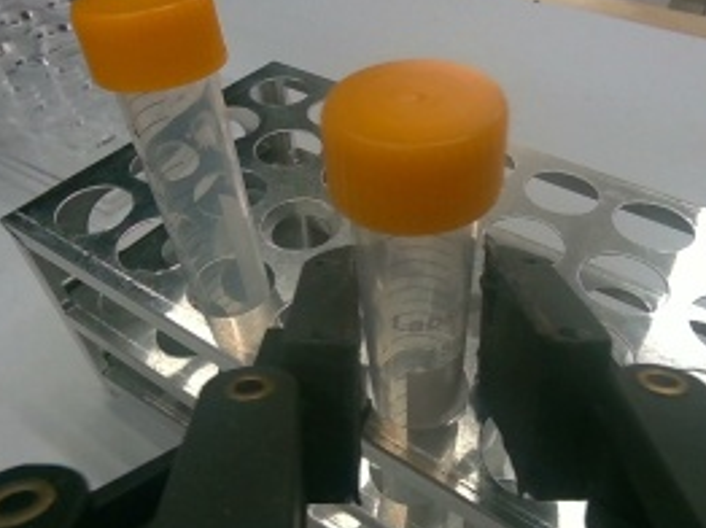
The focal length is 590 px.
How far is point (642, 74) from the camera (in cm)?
35.0
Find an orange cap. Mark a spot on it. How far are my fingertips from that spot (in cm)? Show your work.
Where the fingertips would meet: pixel (425, 346), depth ≈ 11.2 cm
Orange cap: pixel (146, 25), depth ≈ 8.2 cm
Ahead = object depth − fingertip depth = 8.2 − 11.2 = -3.0 cm
Right of the fingertips ≈ -4.1 cm
Down from the fingertips ≈ -4.7 cm
Straight-line distance = √(ahead² + right² + down²) = √((-3.0)² + (-4.1)² + (-4.7)²) = 6.9 cm
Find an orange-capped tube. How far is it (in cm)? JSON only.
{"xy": [413, 122], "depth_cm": 6.1}
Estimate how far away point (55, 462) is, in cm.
17.6
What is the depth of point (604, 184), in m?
0.151
